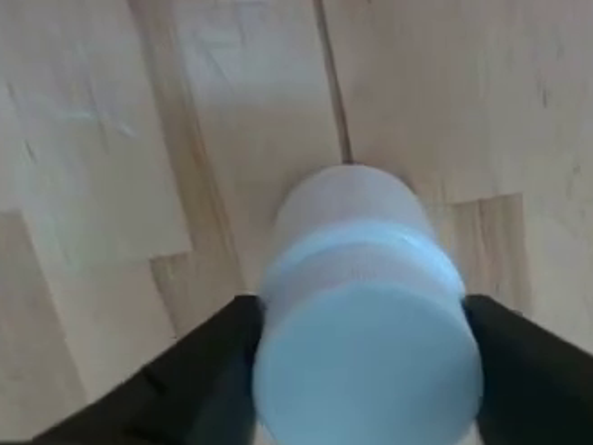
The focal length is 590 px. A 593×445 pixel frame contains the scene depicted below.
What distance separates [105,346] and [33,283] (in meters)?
0.027

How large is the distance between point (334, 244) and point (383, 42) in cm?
6.3

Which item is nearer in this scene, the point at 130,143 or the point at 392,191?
the point at 392,191

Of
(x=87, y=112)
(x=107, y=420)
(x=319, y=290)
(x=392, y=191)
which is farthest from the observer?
(x=87, y=112)

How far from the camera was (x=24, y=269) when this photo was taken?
0.537 feet

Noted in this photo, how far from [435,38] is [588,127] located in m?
0.044

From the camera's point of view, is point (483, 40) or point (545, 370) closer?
point (545, 370)

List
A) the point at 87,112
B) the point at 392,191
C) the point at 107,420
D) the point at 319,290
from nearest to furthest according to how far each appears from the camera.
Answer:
the point at 107,420, the point at 319,290, the point at 392,191, the point at 87,112

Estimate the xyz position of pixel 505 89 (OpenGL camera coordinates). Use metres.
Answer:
(0.051, 0.033, -0.141)

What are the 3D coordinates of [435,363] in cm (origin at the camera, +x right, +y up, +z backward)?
(2.1, -2.1, -8.6)

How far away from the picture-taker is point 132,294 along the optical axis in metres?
0.164

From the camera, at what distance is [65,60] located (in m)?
0.146

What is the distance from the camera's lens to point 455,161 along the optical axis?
0.147m

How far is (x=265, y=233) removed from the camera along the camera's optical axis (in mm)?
156

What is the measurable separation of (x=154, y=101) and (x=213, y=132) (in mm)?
16

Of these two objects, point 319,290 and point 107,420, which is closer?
point 107,420

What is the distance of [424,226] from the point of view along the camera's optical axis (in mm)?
115

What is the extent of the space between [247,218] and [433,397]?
8.0cm

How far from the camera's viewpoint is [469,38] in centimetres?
13.8

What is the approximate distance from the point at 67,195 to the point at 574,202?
0.433 feet

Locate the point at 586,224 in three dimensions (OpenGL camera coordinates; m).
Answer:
(0.076, 0.000, -0.149)

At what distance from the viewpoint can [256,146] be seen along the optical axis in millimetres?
149

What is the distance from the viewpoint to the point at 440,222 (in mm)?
152
